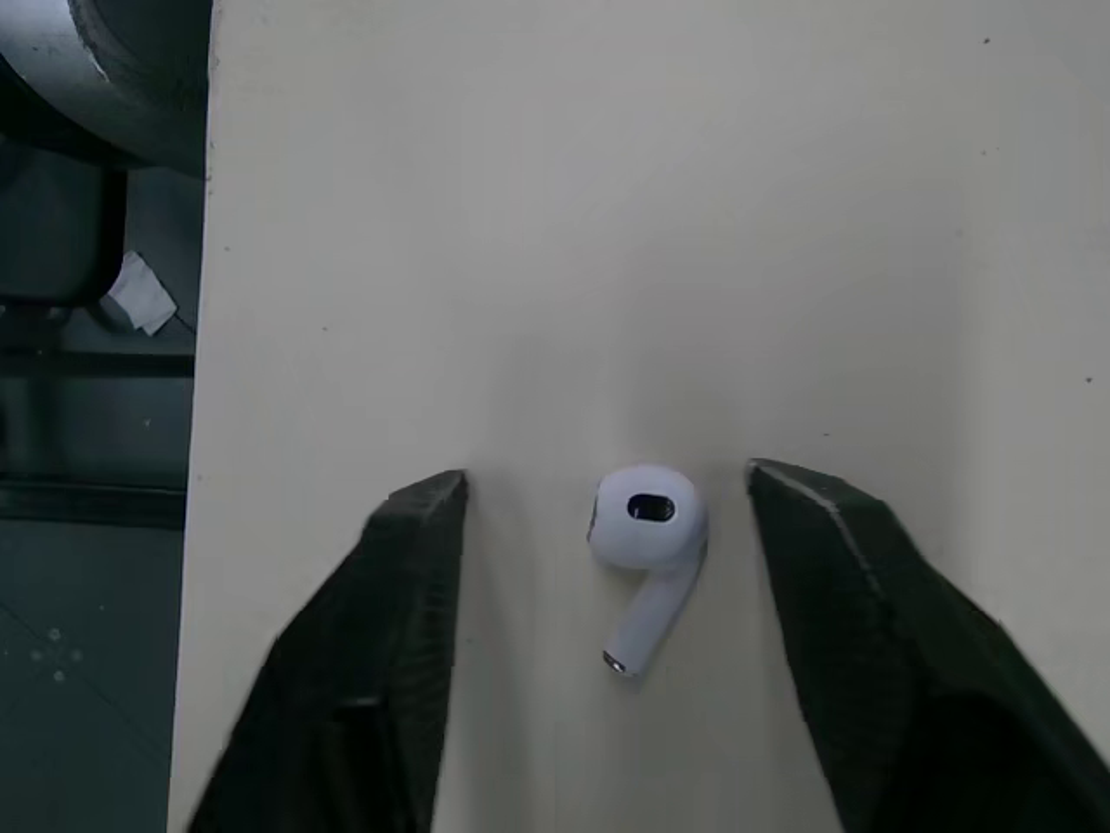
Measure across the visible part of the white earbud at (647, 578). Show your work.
Actual size ≈ 3.0 cm
Endpoints: (647, 465), (647, 665)
Apparent size = 665 - 465 = 200 px
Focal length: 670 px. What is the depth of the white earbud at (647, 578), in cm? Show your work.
Distance = focal length * actual size / apparent size = 670 * 3.0 / 200 = 10.1 cm
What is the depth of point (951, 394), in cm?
10.1
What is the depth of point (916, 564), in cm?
6.8
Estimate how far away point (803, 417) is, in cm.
10.3
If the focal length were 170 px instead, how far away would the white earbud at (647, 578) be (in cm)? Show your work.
Distance = focal length * actual size / apparent size = 170 * 3.0 / 200 = 2.5 cm
